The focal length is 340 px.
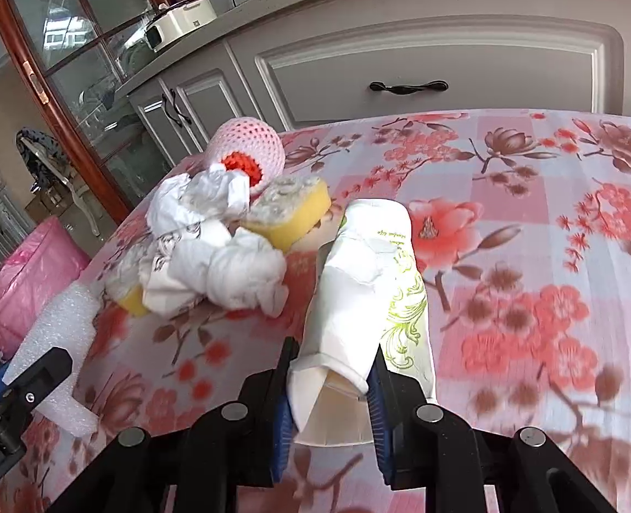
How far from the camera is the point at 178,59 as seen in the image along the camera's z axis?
679 millimetres

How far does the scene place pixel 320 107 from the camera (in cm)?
58.5

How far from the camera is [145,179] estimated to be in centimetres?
141.7

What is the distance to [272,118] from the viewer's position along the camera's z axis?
693mm

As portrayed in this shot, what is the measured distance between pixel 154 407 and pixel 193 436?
0.154 meters

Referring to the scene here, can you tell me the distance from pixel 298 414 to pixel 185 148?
1162 millimetres

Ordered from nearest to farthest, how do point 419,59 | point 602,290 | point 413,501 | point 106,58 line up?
point 413,501 → point 602,290 → point 419,59 → point 106,58

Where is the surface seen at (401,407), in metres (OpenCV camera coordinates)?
(0.022, 0.039, 0.080)

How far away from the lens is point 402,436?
71 mm

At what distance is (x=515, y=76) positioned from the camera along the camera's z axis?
1.067 ft

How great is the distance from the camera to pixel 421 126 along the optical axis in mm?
319

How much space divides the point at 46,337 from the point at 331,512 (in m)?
0.183

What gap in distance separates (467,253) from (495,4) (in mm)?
324

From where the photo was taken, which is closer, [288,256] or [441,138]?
[288,256]

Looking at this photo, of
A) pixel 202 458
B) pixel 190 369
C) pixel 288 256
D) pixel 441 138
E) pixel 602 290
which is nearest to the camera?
pixel 202 458

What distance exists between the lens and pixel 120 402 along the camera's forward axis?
0.202m

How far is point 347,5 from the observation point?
386 mm

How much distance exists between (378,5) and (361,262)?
42.9 centimetres

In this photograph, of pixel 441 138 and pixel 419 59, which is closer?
pixel 441 138

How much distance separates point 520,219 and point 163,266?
0.230 m

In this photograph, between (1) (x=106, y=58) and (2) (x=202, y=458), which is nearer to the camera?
(2) (x=202, y=458)

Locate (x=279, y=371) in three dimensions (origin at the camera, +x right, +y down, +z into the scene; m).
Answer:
(-0.011, 0.035, 0.098)

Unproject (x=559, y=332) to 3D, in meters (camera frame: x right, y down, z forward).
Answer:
(0.119, 0.036, 0.130)
